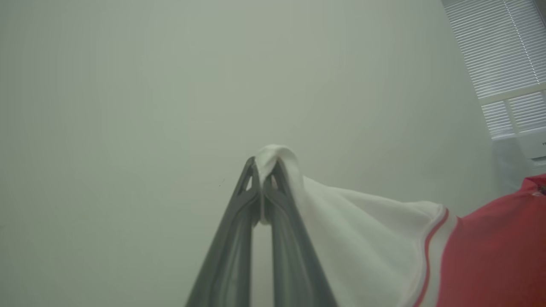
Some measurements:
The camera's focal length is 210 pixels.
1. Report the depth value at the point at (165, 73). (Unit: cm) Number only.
50.0
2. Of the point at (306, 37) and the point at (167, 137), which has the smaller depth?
point at (167, 137)
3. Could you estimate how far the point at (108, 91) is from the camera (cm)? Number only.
45.2
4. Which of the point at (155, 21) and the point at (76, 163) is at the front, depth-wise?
point at (76, 163)
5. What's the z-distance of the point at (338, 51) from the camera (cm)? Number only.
66.4
